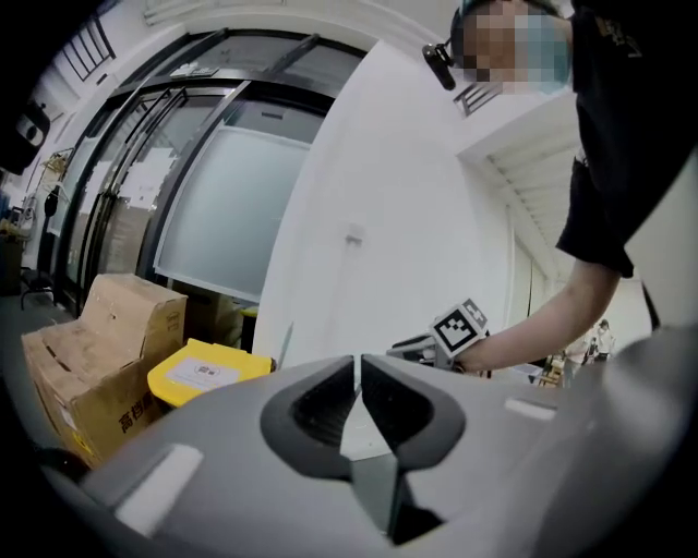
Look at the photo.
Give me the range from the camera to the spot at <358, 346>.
838 millimeters.
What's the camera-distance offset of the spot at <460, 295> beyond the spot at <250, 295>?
187 millimeters.
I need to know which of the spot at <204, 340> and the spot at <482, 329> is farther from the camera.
The spot at <204, 340>.
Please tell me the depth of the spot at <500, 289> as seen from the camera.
1436 millimeters.
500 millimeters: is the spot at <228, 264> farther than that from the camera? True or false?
True.
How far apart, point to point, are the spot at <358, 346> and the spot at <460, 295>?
895 millimeters.
